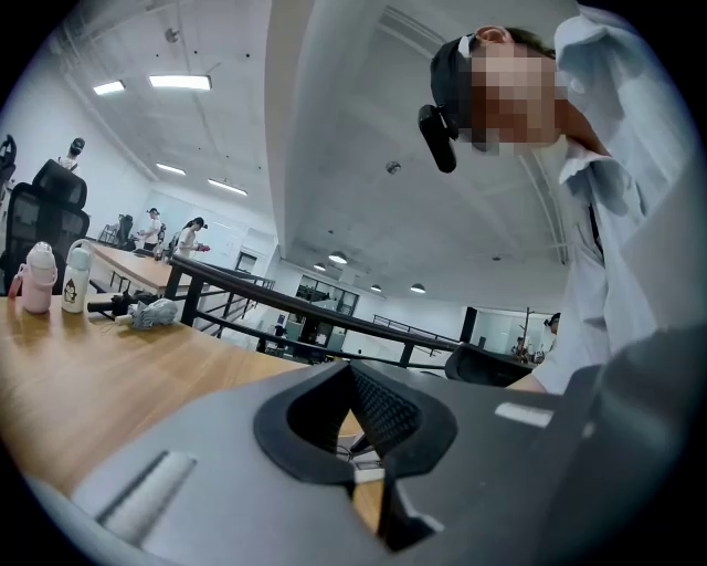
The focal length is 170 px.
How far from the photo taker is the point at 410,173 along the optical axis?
268.0 centimetres

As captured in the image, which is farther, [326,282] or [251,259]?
[326,282]

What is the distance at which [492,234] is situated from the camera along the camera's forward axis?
3212mm

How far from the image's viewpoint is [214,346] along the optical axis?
20.10 inches

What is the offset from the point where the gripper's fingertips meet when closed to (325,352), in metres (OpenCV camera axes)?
(-0.144, 0.398, 0.809)

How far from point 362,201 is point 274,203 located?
222.1 cm

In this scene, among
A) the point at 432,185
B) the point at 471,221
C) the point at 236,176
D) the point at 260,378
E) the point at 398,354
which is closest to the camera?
the point at 260,378

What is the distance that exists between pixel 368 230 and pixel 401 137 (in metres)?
3.104

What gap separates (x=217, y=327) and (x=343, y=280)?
17.802ft

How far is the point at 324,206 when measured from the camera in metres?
4.512

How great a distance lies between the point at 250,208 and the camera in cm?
488.6

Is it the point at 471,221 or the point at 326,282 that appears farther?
the point at 326,282

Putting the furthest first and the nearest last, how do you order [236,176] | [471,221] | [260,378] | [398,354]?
1. [398,354]
2. [236,176]
3. [471,221]
4. [260,378]

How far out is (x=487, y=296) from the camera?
14.170 feet

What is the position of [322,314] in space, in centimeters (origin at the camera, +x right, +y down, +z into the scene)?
(-14.4, 21.5, 88.5)

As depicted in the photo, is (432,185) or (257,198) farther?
(257,198)

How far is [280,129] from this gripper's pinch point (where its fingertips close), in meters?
1.641

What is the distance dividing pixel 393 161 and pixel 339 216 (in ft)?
10.030

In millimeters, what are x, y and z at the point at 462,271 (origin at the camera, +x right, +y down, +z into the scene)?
(3945, -131, 5114)

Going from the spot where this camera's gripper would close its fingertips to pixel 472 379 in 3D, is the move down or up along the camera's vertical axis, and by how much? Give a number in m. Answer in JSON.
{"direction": "down", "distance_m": 0.278}

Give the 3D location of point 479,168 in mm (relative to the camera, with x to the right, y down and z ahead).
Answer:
(2114, -1716, 1986)

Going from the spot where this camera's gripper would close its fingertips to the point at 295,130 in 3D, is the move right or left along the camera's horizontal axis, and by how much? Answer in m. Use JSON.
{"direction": "left", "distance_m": 0.501}

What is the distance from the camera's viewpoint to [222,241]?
436.8 centimetres

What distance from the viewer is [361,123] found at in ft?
6.641

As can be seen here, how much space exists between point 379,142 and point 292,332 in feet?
24.237

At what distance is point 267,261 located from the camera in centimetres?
508.4

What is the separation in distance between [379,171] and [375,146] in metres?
0.559
